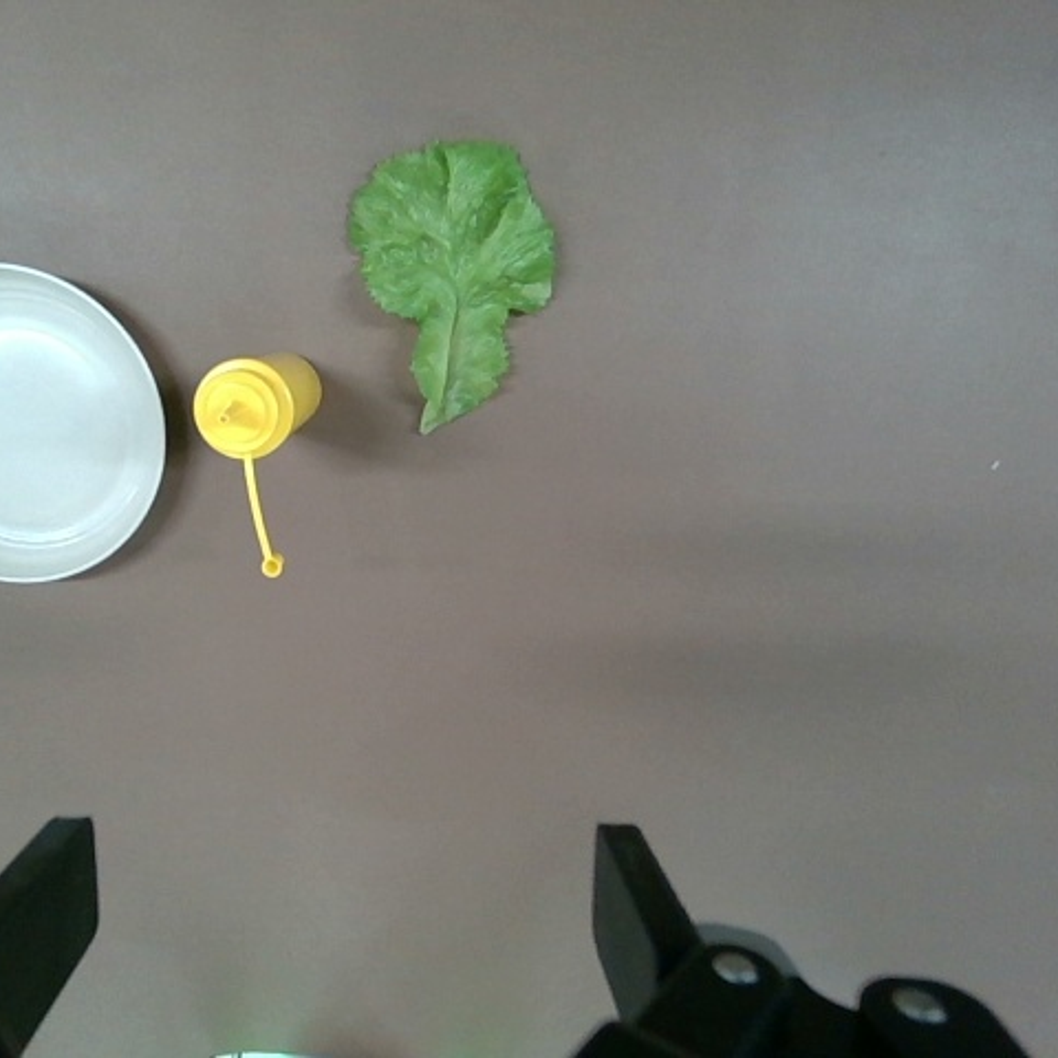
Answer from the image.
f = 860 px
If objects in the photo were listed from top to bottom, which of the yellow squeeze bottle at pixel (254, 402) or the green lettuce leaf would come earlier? the green lettuce leaf
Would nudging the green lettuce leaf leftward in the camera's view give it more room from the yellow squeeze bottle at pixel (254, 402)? no
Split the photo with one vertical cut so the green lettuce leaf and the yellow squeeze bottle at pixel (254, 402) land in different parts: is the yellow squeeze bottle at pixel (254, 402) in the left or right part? left
